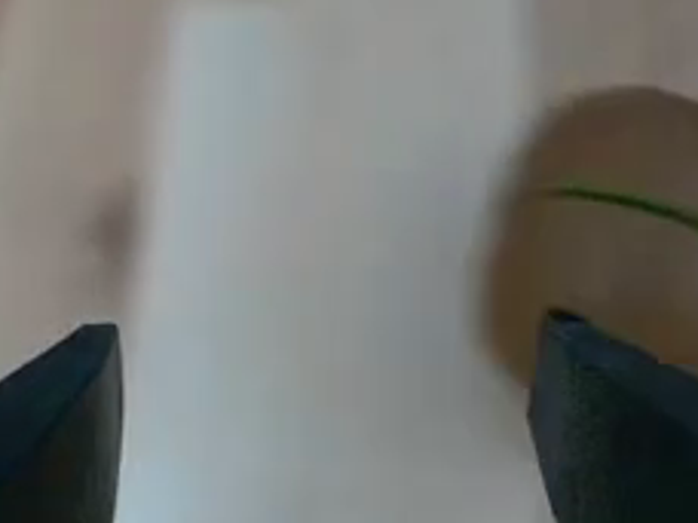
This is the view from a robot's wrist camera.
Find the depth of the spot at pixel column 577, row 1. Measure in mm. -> about 246 mm
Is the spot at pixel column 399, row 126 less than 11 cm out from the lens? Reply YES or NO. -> NO
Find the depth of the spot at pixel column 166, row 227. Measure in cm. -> about 23 cm
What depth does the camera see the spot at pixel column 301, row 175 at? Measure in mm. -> about 231 mm
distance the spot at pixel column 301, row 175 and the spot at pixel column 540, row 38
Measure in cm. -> about 7 cm
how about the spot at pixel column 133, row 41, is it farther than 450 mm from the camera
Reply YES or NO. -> NO
